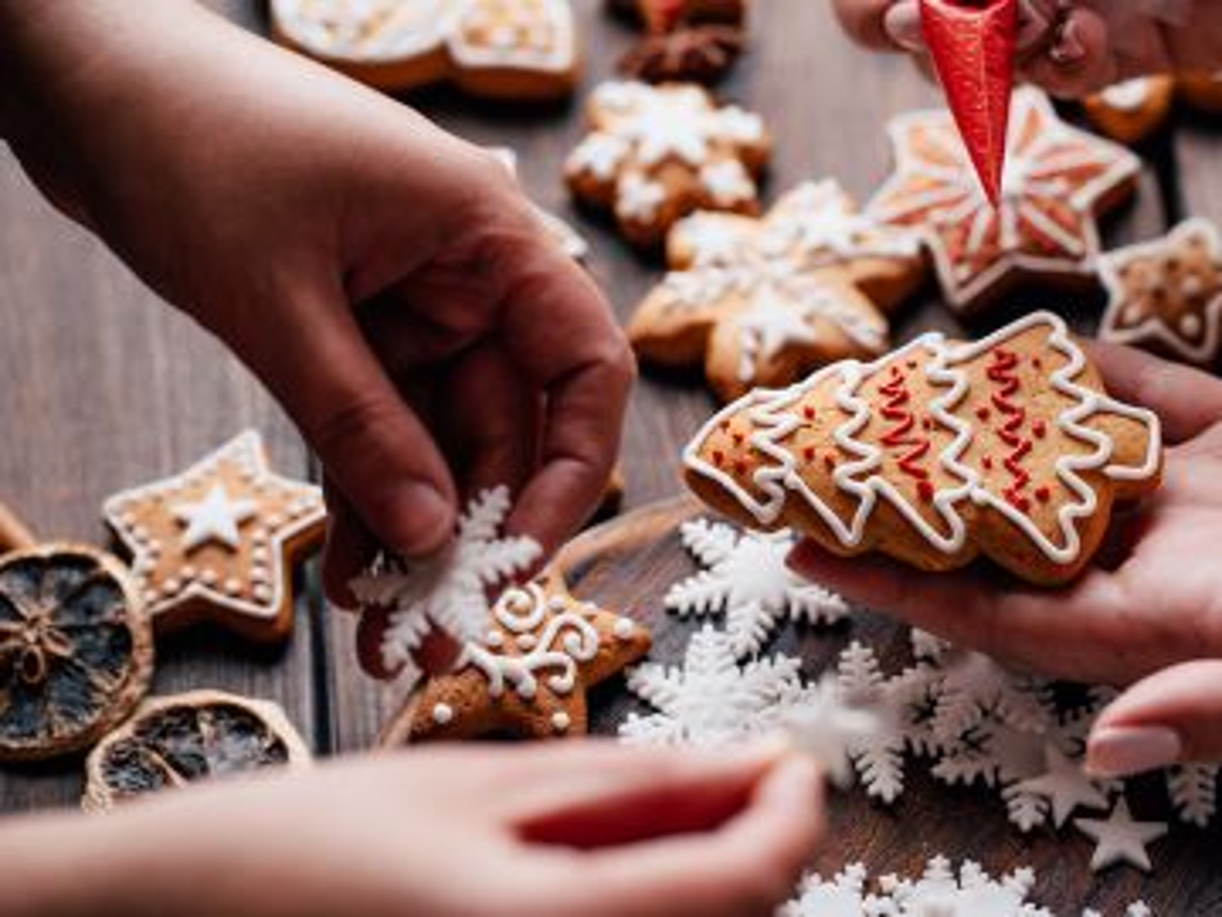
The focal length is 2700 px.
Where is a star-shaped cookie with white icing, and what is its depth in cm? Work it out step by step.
Location: (775, 290)
Edge pixels: (629, 334), (918, 249)
Apparent span = √((918 − 629)² + (334 − 249)²) = 301 px
True span ≈ 7.4 cm
Depth = focal length × true span ÷ apparent span = 2700 × 7.4 ÷ 301 = 66.4 cm
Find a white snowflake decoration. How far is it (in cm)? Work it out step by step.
Location: (446, 582)
Edge pixels: (381, 643), (507, 514)
Apparent span = √((507 − 381)² + (643 − 514)²) = 180 px
True span ≈ 3.6 cm
Depth = focal length × true span ÷ apparent span = 2700 × 3.6 ÷ 180 = 54.0 cm
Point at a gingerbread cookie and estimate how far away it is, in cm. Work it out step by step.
Location: (938, 453)
Edge pixels: (683, 463), (1159, 446)
Apparent span = √((1159 − 683)² + (463 − 446)²) = 476 px
True span ≈ 10.3 cm
Depth = focal length × true span ÷ apparent span = 2700 × 10.3 ÷ 476 = 58.4 cm
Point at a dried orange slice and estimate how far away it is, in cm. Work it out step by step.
Location: (191, 745)
Edge pixels: (86, 769), (293, 725)
Apparent span = √((293 − 86)² + (769 − 725)²) = 212 px
True span ≈ 4.7 cm
Depth = focal length × true span ÷ apparent span = 2700 × 4.7 ÷ 212 = 59.9 cm
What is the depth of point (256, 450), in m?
0.642
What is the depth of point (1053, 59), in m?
0.641
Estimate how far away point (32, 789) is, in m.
0.606
